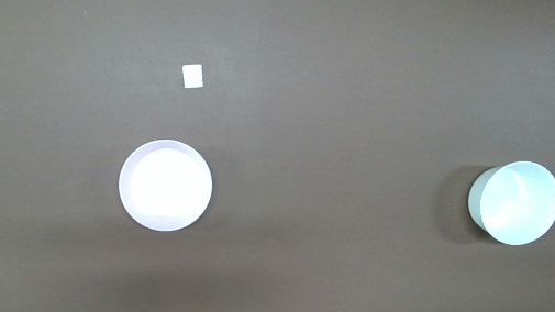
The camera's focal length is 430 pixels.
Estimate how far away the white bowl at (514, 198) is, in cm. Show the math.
Actual size ≈ 11.7 cm
Edge pixels: (504, 166), (526, 243)
Size in the image = √((526 - 504)² + (243 - 166)²) = 80 px
Distance from the camera = focal length × actual size / size in the image = 430 × 11.7 / 80 = 62.9 cm
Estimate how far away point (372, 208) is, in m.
0.622
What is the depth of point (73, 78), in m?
0.568
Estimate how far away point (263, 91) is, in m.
0.589
